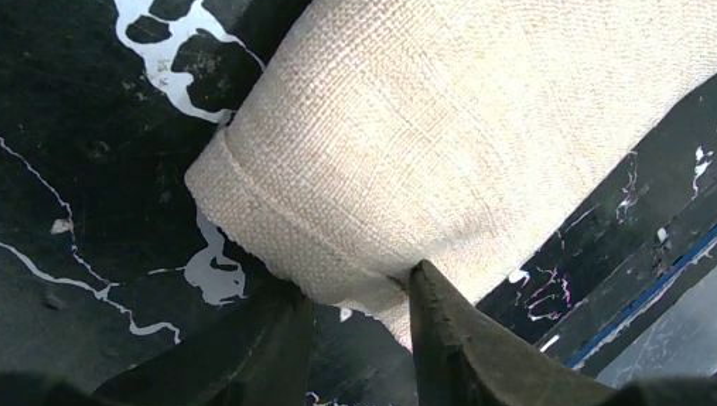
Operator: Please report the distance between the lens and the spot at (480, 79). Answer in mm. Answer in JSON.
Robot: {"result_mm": 109}
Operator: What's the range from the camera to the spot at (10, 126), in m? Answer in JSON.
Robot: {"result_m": 0.091}
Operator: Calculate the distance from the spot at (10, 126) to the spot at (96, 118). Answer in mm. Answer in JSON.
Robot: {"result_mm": 12}
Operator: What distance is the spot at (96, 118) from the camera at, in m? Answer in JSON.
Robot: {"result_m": 0.098}
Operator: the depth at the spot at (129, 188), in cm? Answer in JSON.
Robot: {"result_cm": 10.9}
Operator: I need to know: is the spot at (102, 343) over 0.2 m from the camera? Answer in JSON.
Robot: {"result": false}
